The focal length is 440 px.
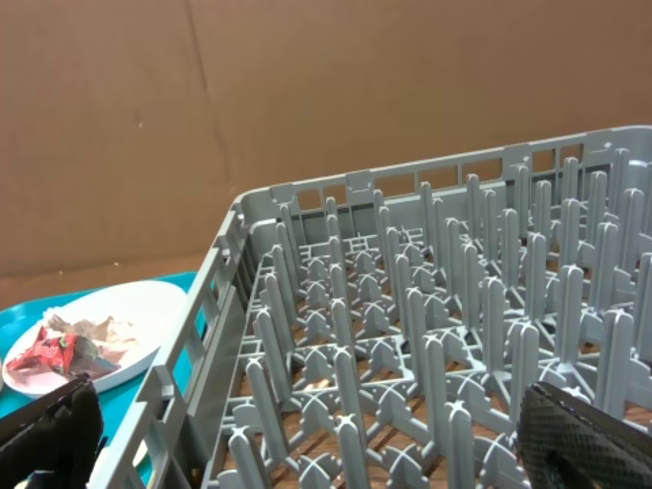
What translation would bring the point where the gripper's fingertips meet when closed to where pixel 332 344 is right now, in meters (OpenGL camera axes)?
(0.009, -0.052, -0.290)

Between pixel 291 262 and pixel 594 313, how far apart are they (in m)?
0.280

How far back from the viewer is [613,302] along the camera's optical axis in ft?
1.251

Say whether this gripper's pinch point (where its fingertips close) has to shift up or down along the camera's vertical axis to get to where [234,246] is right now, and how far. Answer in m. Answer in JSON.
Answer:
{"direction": "up", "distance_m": 0.032}

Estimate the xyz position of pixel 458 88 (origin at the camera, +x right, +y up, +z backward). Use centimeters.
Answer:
(16.2, 19.1, -54.6)

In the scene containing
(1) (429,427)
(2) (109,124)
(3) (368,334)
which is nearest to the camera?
(1) (429,427)

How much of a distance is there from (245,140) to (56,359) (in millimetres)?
345

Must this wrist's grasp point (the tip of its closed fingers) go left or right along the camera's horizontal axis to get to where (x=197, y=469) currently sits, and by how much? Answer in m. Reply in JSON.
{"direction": "left", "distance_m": 0.079}

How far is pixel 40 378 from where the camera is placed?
39.8cm

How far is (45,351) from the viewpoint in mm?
363

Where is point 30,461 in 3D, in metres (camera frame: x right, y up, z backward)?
(-0.049, -0.036, -0.071)

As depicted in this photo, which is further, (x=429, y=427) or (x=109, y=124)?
(x=109, y=124)

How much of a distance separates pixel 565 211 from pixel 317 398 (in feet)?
0.968

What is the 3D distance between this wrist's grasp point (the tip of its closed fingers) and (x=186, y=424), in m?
0.213

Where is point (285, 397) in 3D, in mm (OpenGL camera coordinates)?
(-31, -116, -334)

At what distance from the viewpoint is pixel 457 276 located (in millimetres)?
415

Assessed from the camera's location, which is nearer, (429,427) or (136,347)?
(429,427)

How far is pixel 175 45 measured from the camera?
1.737ft

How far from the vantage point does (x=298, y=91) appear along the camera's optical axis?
55.2 cm

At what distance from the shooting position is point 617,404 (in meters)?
0.270

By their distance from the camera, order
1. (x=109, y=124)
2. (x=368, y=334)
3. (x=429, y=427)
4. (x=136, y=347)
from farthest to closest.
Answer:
(x=109, y=124) → (x=136, y=347) → (x=368, y=334) → (x=429, y=427)

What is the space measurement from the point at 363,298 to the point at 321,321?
0.065 meters

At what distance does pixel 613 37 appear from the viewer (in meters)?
0.518

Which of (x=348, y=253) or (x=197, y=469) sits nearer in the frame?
(x=197, y=469)

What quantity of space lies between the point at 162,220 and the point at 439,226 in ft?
1.299

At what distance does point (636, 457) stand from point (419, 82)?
0.536m

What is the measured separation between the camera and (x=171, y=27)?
521 millimetres
